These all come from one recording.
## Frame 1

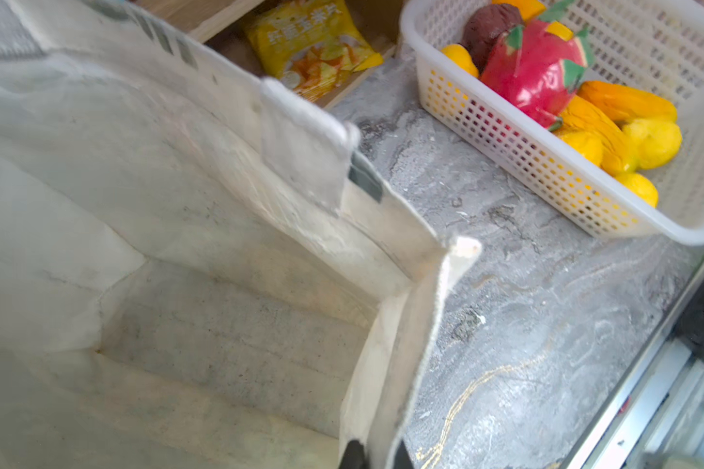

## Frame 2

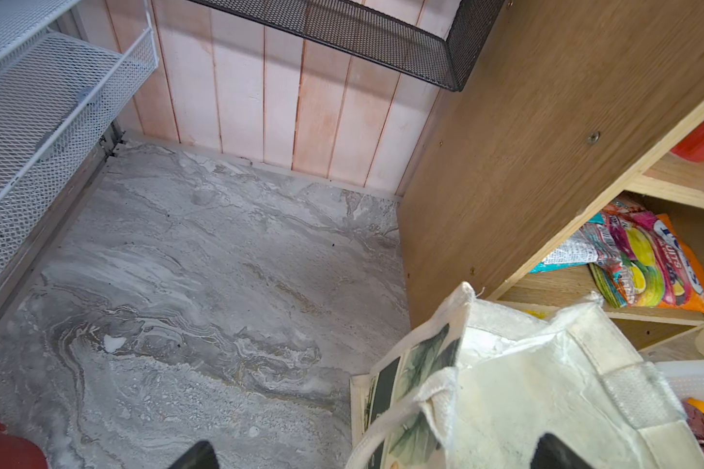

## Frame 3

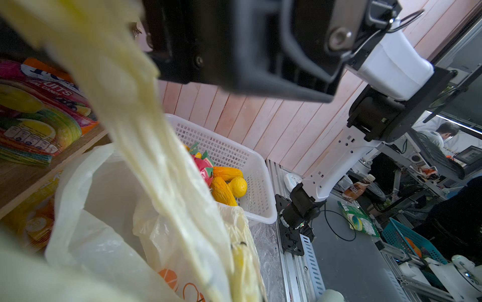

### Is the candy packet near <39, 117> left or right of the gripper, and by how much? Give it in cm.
22 cm to the left, more or less.

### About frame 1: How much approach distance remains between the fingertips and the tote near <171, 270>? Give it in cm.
About 23 cm, forward only.

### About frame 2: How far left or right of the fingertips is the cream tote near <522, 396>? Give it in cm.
11 cm to the right or so.

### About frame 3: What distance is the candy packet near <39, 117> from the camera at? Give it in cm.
19 cm or so.

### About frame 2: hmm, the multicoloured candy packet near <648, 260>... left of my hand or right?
Should be right.

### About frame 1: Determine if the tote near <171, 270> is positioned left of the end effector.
yes

